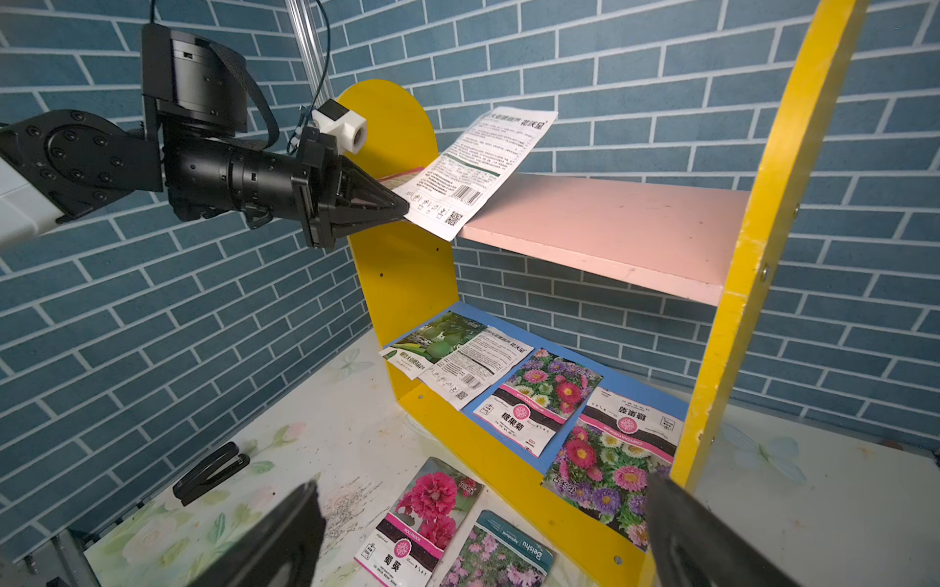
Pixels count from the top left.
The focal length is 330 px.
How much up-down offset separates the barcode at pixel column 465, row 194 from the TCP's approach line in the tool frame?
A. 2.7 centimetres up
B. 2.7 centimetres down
A
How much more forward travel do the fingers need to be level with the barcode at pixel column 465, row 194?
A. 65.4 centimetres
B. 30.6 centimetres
B
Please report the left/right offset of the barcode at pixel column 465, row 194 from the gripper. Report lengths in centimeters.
1.3 centimetres to the left
